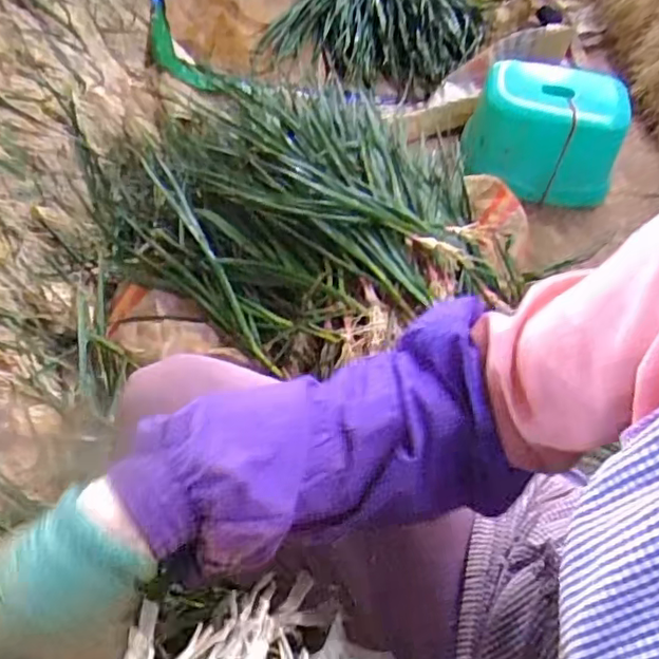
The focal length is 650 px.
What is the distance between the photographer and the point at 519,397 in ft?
1.13

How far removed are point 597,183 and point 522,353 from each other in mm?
1003

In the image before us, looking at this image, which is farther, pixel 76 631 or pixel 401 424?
pixel 401 424

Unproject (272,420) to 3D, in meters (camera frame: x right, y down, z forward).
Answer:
(-0.029, 0.047, 0.330)

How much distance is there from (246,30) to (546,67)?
0.69 metres

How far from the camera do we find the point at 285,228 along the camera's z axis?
76.9 cm

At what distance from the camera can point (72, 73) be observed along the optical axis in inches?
39.59

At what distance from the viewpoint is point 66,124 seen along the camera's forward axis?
3.005ft

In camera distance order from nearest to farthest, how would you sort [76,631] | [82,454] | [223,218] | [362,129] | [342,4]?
[76,631] < [82,454] < [223,218] < [362,129] < [342,4]

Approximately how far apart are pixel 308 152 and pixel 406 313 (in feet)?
0.82

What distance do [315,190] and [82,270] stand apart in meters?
0.34

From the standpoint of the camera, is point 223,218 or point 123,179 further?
point 123,179

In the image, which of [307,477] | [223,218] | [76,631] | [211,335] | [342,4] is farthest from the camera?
[342,4]

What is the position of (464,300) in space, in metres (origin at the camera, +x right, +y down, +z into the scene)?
(0.080, -0.017, 0.387)

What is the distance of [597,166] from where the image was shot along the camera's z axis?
119.2cm

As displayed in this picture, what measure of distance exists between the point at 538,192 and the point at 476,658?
0.99 meters

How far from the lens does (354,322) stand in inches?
28.67

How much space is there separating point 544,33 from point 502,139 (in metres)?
0.33

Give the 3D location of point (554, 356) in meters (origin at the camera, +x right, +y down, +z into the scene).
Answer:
(0.112, 0.013, 0.321)

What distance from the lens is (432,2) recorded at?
5.121 feet

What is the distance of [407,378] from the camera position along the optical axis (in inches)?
14.39

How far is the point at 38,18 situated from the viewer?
3.073ft
